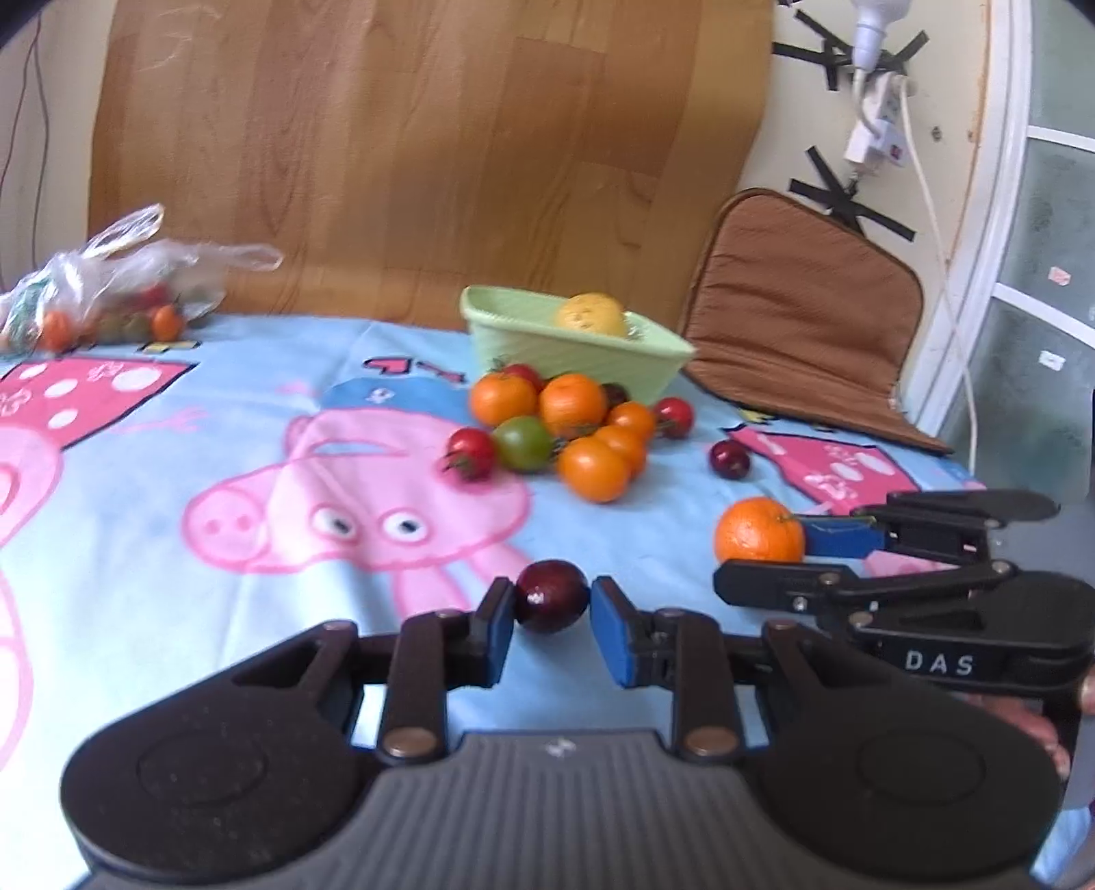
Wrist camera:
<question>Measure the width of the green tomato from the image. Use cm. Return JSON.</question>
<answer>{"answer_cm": 2.7}</answer>
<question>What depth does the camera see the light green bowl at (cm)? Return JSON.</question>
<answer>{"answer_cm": 31.4}</answer>
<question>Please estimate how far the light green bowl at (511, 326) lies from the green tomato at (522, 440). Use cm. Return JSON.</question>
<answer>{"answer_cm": 10.0}</answer>
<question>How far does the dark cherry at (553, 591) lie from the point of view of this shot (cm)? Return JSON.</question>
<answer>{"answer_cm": 14.8}</answer>
